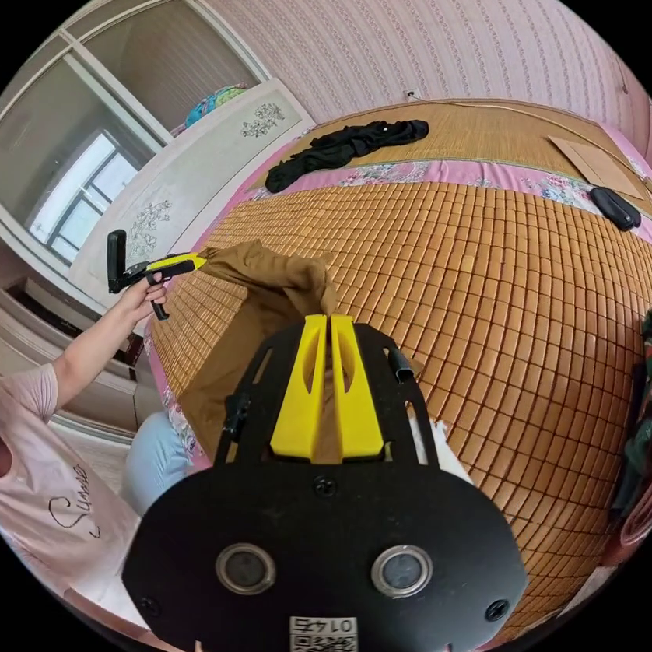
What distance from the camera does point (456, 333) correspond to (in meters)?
0.30

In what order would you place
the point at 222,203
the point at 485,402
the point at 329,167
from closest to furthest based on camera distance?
the point at 485,402
the point at 329,167
the point at 222,203

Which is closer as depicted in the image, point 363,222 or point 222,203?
point 363,222

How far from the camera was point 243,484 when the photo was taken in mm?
45

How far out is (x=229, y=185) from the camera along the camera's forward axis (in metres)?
1.07

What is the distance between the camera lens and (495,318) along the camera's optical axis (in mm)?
281

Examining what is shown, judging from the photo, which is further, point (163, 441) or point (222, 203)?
point (222, 203)

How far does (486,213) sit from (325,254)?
0.39 meters

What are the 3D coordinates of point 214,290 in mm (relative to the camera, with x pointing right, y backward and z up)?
(-394, -704, 121)

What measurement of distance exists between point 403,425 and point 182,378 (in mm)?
704

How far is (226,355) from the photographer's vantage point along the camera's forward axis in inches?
20.17

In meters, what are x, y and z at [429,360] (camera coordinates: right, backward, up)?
(0.158, -0.310, -0.054)

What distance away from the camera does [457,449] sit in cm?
23.7

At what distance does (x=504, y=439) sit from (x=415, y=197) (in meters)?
0.54

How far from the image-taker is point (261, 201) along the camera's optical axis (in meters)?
0.89

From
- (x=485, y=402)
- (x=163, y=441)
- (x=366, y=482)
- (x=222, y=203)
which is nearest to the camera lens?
(x=366, y=482)

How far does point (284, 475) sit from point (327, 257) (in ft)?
1.65

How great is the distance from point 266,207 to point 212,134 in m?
0.74

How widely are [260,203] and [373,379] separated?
1.04 m

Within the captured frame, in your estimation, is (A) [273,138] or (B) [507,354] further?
(A) [273,138]

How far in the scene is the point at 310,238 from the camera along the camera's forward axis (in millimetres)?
574

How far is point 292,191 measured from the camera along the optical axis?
0.78 meters

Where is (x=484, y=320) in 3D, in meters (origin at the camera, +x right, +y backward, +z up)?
(0.248, -0.290, 0.005)
